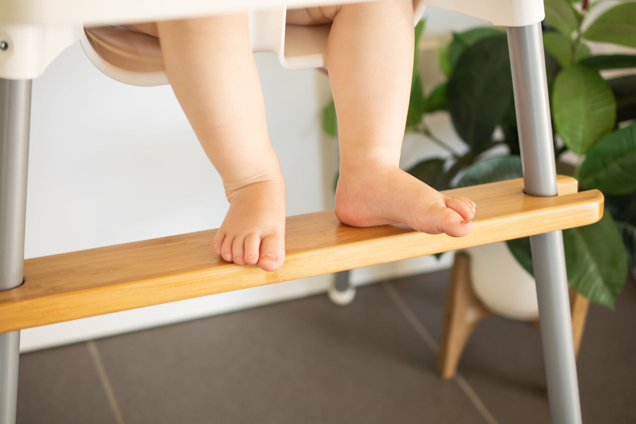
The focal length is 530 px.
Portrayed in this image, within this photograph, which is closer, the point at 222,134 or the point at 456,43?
the point at 222,134

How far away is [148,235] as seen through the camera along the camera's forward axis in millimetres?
1073

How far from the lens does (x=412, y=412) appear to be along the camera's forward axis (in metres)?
0.96

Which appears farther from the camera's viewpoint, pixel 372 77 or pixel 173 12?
pixel 372 77

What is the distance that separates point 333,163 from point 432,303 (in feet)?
1.35

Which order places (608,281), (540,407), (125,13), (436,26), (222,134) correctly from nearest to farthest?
(125,13) → (222,134) → (608,281) → (540,407) → (436,26)

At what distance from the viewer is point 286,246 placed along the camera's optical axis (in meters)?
0.50

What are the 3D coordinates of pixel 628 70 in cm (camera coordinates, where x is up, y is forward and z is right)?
(35, 129, 76)

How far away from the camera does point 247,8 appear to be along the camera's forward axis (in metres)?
0.39

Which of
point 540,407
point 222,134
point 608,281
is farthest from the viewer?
point 540,407

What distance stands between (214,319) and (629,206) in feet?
2.81

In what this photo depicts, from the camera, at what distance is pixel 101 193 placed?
1014mm

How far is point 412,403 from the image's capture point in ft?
3.23

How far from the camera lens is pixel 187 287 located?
1.48 feet

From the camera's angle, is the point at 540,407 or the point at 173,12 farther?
the point at 540,407

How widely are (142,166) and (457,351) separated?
0.71 m

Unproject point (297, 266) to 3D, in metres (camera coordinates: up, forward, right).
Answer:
(-0.05, 0.48, -0.02)

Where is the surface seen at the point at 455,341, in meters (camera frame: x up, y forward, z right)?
(-0.25, 1.02, 0.27)

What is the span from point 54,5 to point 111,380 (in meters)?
0.85

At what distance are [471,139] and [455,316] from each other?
34cm

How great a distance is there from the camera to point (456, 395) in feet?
3.31

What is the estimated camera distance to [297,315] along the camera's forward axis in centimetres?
121

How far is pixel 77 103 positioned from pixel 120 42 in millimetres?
432
